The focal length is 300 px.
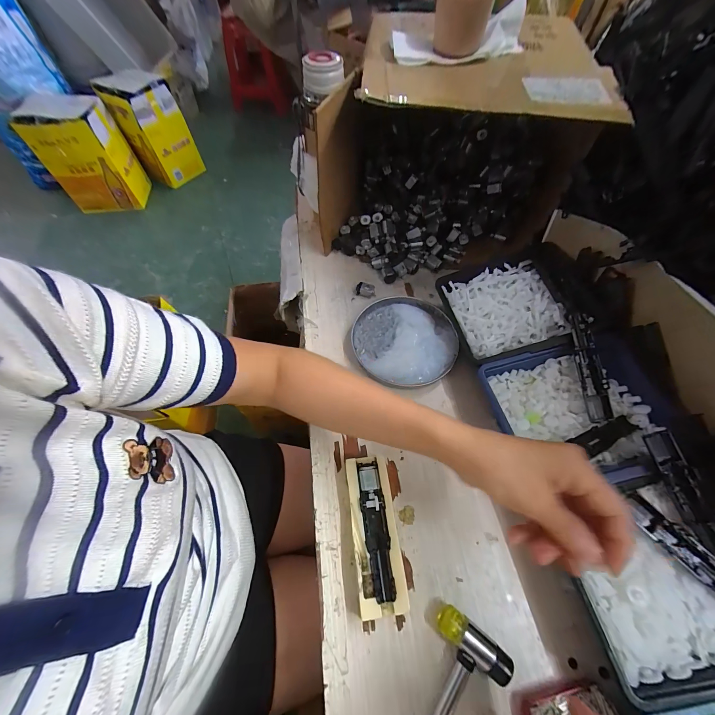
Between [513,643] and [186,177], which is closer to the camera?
[513,643]

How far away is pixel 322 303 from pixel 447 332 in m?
0.193

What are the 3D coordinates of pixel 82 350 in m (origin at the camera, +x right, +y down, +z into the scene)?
(-0.152, -0.004, 0.166)

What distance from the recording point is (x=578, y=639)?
27.8 cm

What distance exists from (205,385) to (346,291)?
11.62 inches

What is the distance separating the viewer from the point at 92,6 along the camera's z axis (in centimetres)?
156.4

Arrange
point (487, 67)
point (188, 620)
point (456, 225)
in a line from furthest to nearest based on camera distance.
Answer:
point (456, 225)
point (487, 67)
point (188, 620)

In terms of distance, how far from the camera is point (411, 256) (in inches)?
19.76

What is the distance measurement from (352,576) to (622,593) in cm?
23.1

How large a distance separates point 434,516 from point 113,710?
0.283 m

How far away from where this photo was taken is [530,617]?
286 mm

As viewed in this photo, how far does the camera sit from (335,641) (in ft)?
0.901

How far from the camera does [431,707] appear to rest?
24.9 cm

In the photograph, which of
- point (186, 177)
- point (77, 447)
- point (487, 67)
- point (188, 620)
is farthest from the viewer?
point (186, 177)

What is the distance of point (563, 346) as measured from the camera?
351mm

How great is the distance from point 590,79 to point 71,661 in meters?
0.660

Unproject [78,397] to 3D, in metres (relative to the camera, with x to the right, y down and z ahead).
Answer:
(-0.160, 0.023, 0.174)

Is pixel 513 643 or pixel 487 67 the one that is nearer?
pixel 513 643

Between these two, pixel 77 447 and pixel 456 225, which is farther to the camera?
pixel 456 225

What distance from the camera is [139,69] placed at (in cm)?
166.3

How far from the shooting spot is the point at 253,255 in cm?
155.5

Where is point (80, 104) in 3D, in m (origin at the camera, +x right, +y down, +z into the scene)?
(-1.345, -1.230, 1.464)

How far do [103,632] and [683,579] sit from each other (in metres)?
0.435
